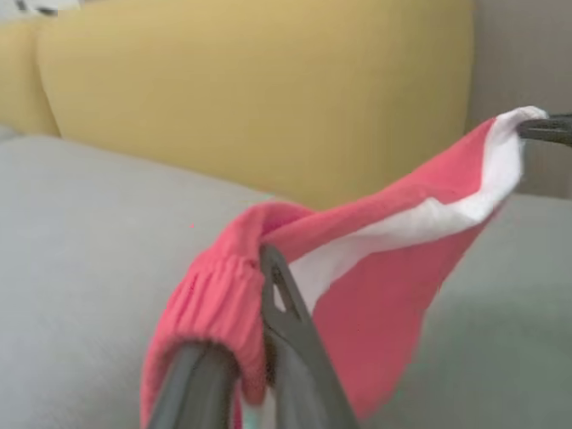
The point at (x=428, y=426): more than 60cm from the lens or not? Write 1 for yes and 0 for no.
0
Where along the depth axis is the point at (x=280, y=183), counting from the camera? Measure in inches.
I'd say 28.2in.
